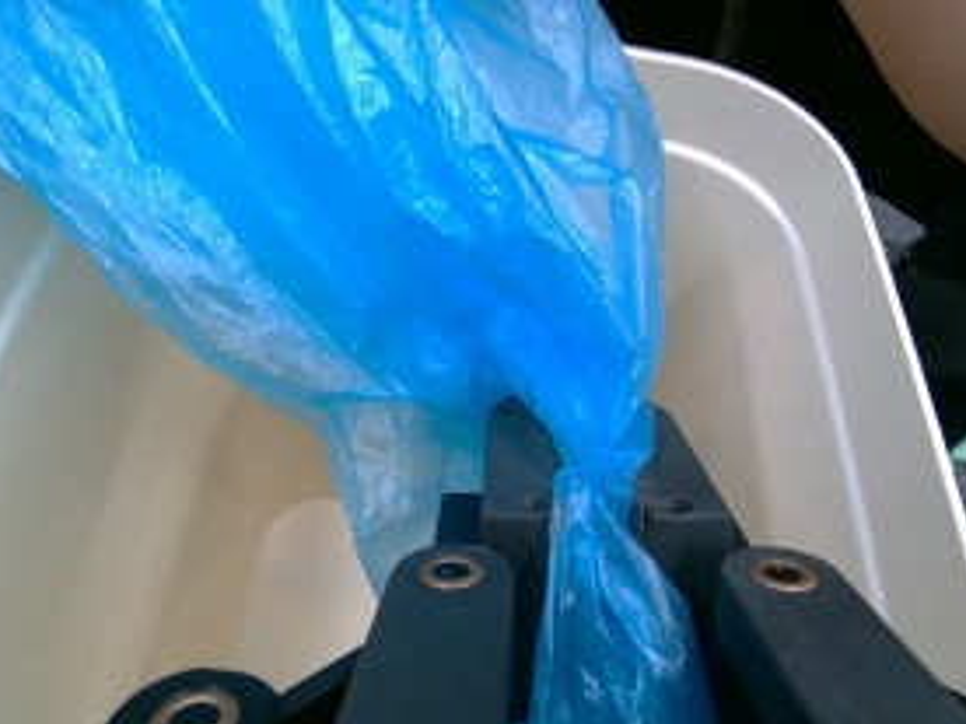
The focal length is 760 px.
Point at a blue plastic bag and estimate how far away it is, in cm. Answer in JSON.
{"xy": [348, 180], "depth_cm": 10.1}
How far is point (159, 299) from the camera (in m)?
0.11
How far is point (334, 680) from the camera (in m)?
0.07
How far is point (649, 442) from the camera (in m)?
0.10
